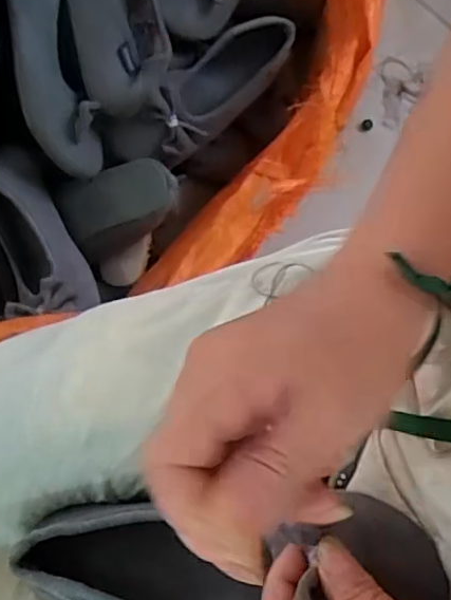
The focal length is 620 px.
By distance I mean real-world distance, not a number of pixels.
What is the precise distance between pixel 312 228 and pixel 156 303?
0.830 ft

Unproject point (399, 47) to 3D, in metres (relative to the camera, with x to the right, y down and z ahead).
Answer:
(0.280, -0.406, 1.038)

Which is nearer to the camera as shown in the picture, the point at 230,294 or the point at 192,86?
the point at 230,294

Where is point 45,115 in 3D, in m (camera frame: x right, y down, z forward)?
(-0.178, -0.182, 0.616)

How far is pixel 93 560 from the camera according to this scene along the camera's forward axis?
1.202 ft

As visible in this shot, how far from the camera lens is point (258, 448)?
207 mm

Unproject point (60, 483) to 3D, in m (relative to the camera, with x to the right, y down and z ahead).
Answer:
(-0.099, 0.110, 0.360)

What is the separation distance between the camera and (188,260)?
24.36 inches

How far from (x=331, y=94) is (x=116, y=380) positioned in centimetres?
40.6

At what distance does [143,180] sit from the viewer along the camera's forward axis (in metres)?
0.656

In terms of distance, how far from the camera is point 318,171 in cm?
61.9

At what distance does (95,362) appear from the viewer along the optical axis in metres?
0.360

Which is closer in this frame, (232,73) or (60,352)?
(60,352)

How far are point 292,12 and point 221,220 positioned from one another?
377 millimetres

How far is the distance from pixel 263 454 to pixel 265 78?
1.953 ft

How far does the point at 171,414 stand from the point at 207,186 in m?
0.579

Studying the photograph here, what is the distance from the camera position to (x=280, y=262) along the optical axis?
400 millimetres

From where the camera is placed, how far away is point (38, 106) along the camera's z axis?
61.2 centimetres

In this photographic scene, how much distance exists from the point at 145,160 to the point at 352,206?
0.221 meters

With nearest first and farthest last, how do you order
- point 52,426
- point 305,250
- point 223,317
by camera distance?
point 52,426 < point 223,317 < point 305,250

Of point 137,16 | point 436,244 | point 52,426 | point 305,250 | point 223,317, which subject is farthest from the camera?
point 137,16

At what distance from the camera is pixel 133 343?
369 millimetres

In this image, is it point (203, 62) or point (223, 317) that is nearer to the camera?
point (223, 317)
